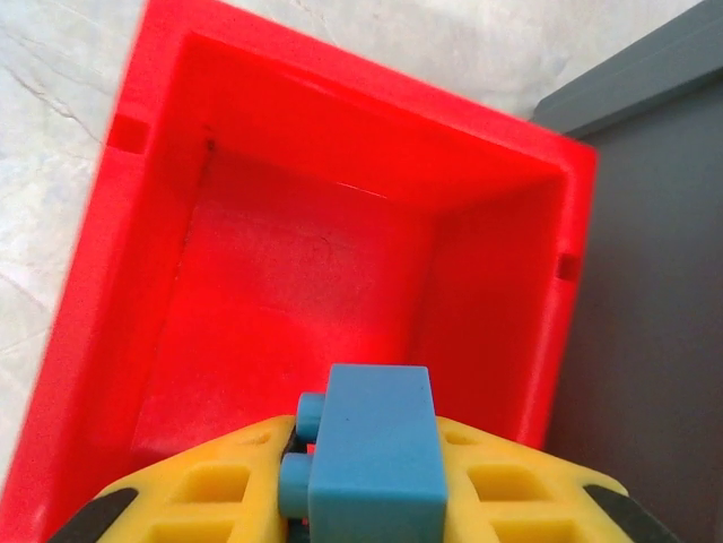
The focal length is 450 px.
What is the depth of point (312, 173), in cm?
17.3
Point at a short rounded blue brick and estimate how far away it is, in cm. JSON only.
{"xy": [295, 474], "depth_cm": 6.4}
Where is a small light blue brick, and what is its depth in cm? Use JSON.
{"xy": [377, 487], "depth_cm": 5.9}
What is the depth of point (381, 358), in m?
0.18
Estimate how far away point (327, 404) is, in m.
0.07
